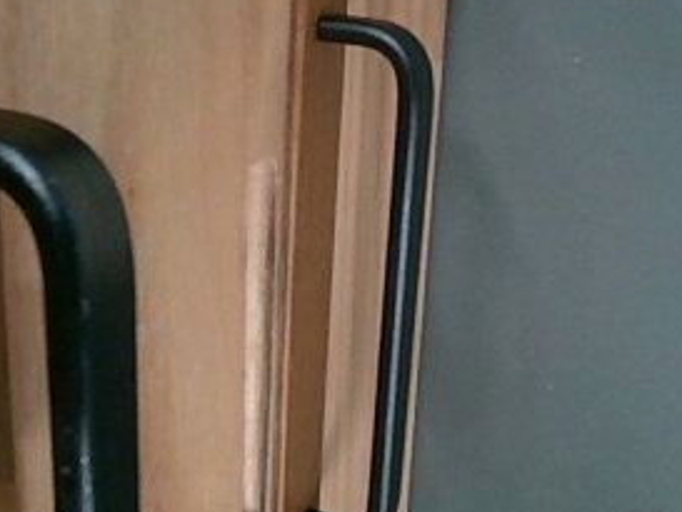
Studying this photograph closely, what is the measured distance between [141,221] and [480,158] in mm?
223

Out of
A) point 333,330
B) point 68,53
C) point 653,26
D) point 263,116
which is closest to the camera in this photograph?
point 68,53

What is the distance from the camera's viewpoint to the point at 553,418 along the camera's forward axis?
42.1 cm

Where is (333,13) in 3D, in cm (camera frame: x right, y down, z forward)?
(-0.2, -6.9, 27.3)

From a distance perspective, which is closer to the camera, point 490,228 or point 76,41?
point 76,41

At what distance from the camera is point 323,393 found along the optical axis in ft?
1.045

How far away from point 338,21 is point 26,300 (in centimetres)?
13.2

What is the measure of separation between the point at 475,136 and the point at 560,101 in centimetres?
3.9

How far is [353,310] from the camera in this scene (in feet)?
1.082

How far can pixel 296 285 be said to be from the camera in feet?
0.940

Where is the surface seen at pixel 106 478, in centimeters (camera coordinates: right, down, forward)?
(-3.4, 3.2, 14.3)

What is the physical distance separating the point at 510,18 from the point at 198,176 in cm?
19.9

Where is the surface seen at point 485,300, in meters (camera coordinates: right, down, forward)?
(0.063, 0.019, 0.418)

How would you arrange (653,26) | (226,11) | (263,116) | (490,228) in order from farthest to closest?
(490,228) → (653,26) → (263,116) → (226,11)

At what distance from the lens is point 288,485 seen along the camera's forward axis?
1.006 ft

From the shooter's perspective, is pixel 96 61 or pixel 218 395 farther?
pixel 218 395

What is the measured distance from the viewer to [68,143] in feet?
0.448

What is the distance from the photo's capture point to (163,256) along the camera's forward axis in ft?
0.703

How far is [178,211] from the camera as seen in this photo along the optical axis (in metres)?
0.217

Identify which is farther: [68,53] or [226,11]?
[226,11]

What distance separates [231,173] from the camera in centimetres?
23.7

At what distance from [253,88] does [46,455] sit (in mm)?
105

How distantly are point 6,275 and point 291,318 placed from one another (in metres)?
0.133
